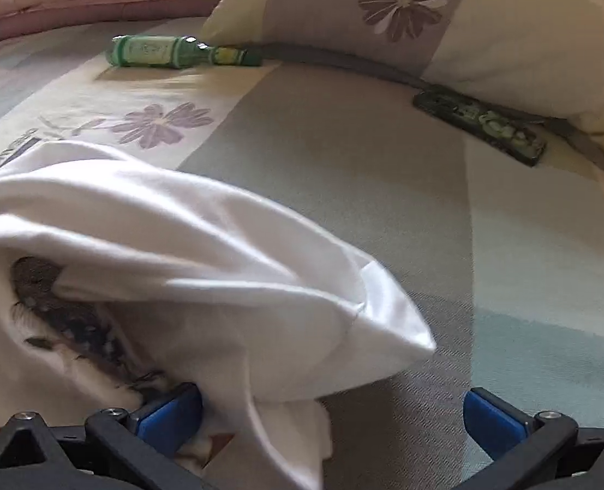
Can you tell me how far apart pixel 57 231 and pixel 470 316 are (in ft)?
0.71

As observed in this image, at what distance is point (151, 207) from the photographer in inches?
4.70

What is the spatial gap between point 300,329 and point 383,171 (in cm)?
24.0

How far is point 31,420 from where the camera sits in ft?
0.24

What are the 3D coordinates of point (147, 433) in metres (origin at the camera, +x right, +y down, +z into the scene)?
(-0.040, 0.046, 0.089)

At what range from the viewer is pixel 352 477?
156 millimetres

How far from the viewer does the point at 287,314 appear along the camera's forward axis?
0.392 feet

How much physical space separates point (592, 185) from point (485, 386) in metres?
0.32

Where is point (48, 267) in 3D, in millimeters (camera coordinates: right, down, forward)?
(-80, 5, 110)

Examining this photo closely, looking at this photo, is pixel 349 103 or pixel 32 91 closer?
pixel 349 103

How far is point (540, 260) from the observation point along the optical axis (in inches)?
10.43

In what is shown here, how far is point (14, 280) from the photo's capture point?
4.16 inches

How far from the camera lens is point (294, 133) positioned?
372mm

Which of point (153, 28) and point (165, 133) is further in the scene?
point (153, 28)

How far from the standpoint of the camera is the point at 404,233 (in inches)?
10.88

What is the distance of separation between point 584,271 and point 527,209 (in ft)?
0.25

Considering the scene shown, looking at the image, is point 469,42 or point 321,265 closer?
point 321,265

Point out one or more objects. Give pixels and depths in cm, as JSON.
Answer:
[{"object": "shirt", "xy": [130, 248], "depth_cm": 11.5}]
